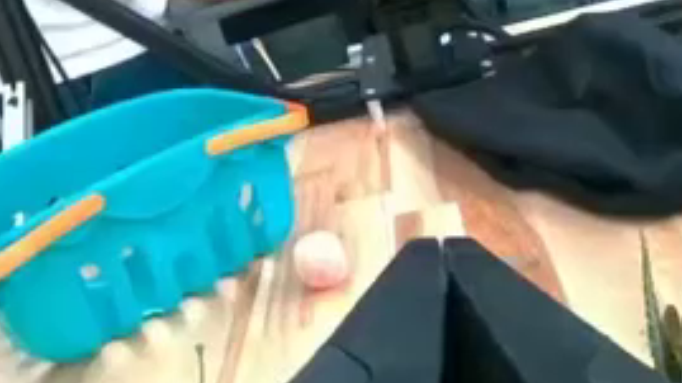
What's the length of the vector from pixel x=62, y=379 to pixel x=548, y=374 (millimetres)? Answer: Approx. 456 mm.
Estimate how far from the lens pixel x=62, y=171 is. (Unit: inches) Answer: Approx. 23.1 in.
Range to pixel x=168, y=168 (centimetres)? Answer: Approx. 46.9 cm.
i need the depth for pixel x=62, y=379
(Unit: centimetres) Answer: Approx. 48.0 cm.
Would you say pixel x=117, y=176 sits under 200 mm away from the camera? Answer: No.
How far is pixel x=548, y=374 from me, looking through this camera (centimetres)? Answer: Approx. 6.9 cm.
